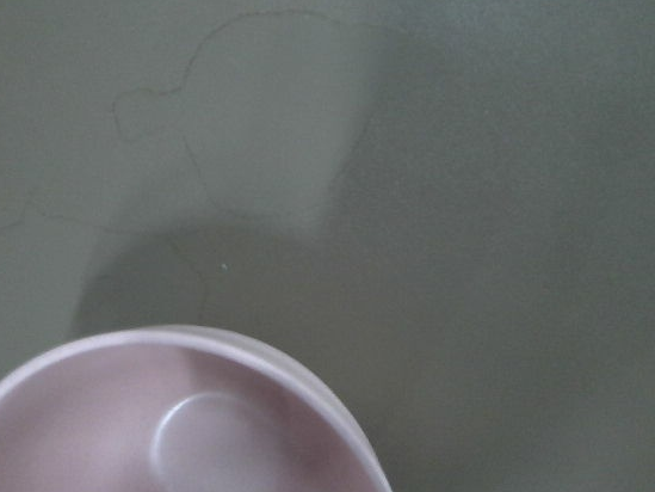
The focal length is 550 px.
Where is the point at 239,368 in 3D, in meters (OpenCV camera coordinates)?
(-0.028, 0.039, 0.178)

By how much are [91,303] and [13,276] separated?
30mm

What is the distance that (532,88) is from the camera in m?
0.172

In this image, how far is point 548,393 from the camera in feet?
0.595

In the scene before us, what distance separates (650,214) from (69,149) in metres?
0.189

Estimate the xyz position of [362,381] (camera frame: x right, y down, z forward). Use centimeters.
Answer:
(1.1, 4.5, 18.5)

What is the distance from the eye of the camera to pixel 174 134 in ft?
0.595

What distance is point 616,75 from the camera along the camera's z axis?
0.170 m

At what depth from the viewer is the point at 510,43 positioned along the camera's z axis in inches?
6.73

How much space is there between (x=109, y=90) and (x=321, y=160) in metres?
0.075

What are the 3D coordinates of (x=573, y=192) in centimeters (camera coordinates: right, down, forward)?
(7.6, -1.7, 17.4)

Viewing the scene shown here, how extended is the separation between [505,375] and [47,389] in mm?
140

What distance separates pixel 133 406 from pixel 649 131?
18.2 cm

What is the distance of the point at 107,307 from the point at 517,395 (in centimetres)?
14.0

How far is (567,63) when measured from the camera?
0.170 metres

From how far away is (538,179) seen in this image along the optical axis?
0.175m

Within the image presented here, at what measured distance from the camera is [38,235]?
18.8cm

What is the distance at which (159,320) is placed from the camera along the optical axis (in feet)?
0.618
